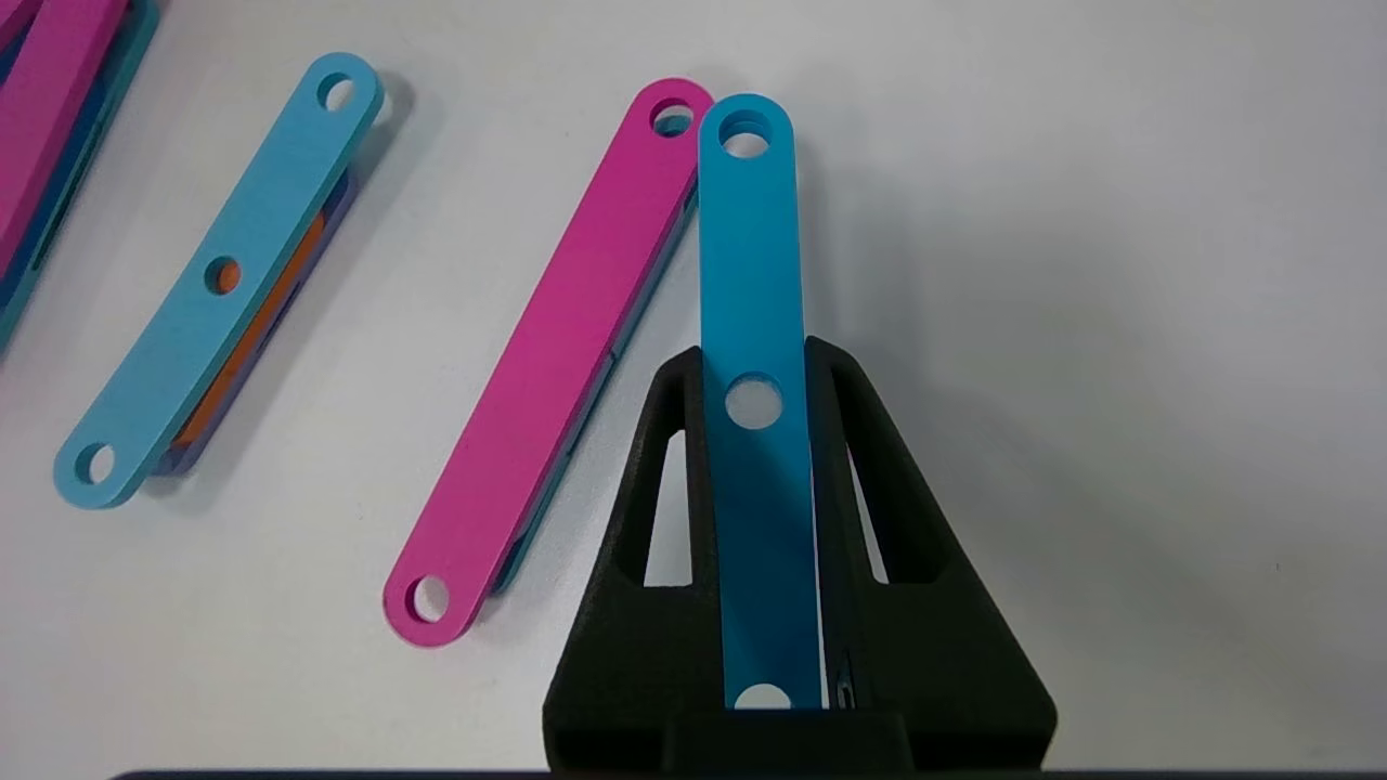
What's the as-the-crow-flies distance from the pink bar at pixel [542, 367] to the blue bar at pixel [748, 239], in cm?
Estimated: 5.0 centimeters.
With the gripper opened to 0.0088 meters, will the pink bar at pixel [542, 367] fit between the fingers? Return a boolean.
False
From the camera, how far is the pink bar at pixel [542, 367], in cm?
It's roughly 14.5 centimeters from the lens.
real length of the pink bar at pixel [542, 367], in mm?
It's 129 millimeters long.
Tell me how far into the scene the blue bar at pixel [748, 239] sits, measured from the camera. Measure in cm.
The blue bar at pixel [748, 239] sits about 12.9 centimeters away.
